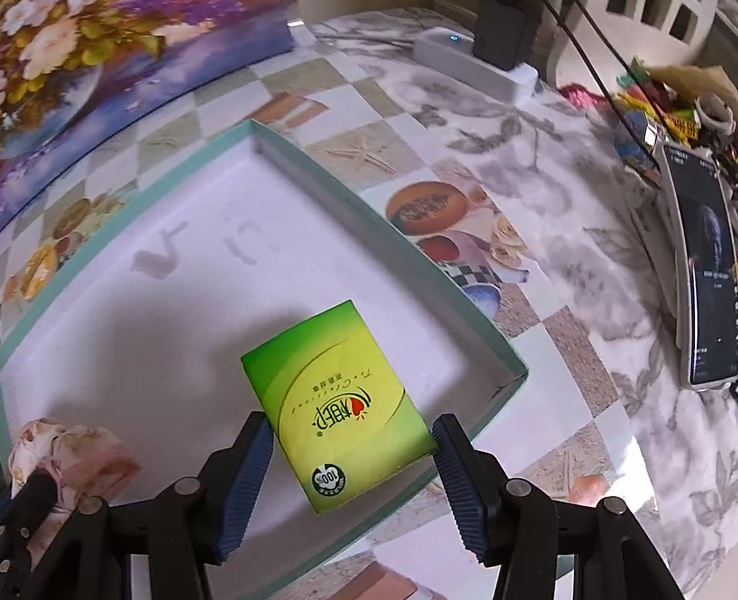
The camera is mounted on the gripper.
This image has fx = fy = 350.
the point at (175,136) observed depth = 250 mm
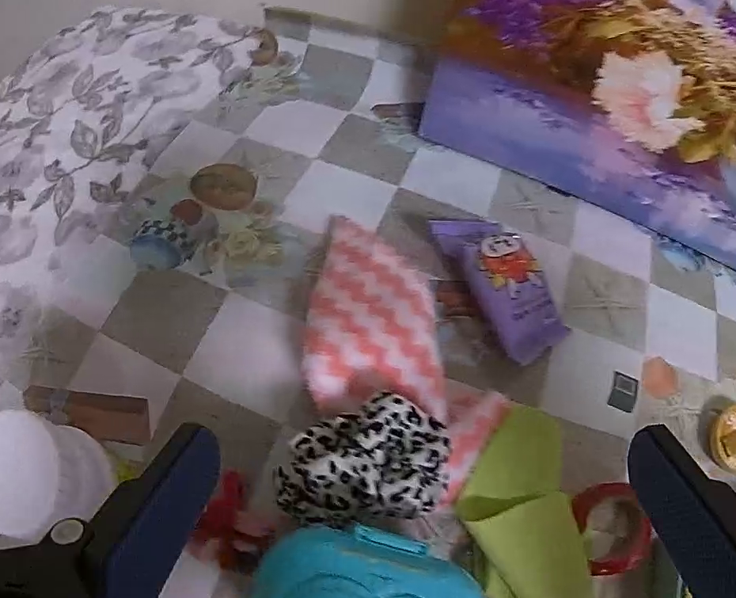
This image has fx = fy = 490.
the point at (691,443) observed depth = 256 mm
